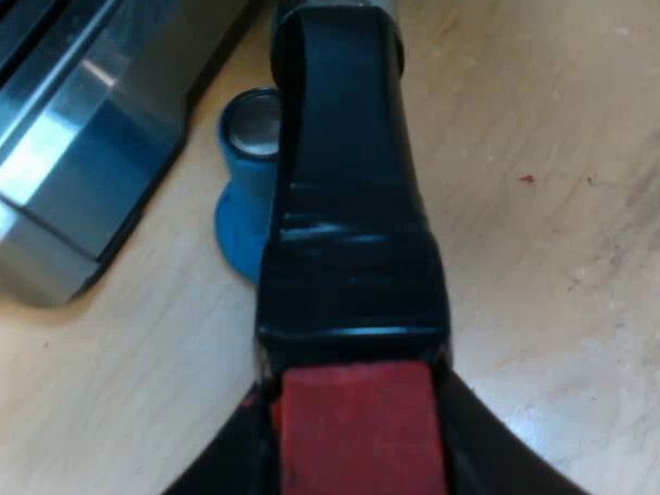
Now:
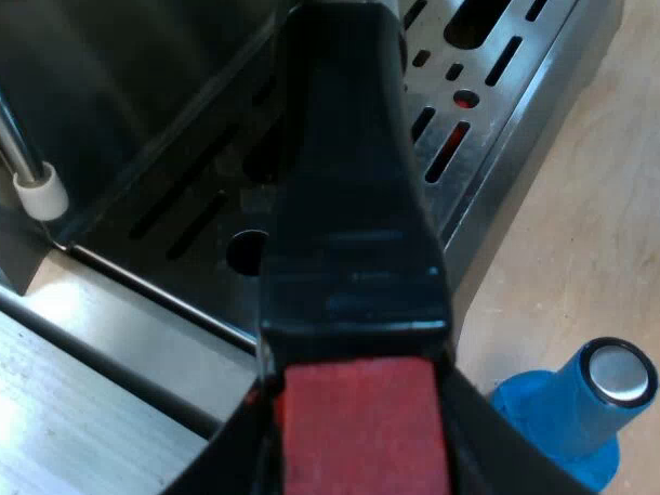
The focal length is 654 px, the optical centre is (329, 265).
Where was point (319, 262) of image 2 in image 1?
moved
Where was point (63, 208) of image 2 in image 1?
out of view
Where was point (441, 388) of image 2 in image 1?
on the gripper
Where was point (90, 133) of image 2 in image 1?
out of view
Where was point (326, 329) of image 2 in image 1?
moved
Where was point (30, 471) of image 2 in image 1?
out of view
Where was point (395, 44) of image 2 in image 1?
moved
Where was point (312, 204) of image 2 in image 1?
moved
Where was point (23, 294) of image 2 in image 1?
out of view
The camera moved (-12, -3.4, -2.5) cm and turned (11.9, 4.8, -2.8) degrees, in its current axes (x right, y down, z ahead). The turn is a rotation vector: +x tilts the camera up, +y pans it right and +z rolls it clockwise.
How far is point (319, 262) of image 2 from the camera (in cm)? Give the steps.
Same point in image 1: it moved, so can't triangulate
Depth ~ 9.1 cm
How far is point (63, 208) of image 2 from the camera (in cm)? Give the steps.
Same point in image 1: out of view, so can't triangulate
Depth ~ 20.6 cm
